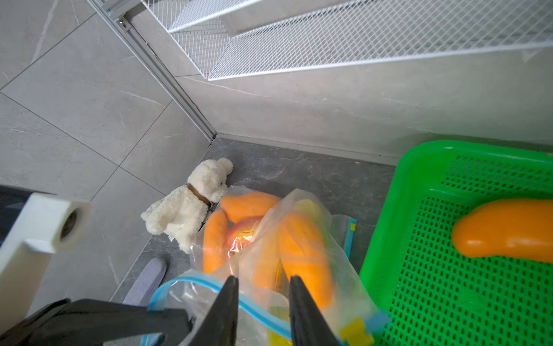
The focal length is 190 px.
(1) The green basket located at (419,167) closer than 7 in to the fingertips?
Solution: No
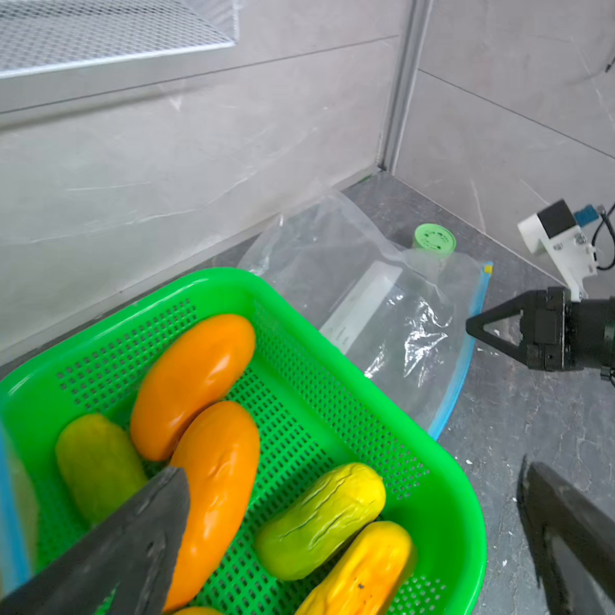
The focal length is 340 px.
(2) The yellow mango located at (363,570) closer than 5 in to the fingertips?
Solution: No
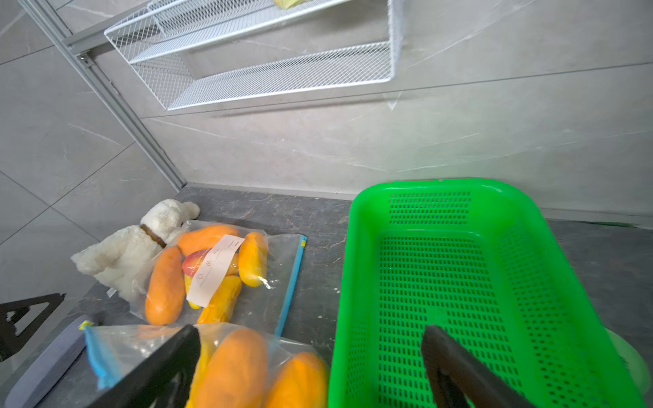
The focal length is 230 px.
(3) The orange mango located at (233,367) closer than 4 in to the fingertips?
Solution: No
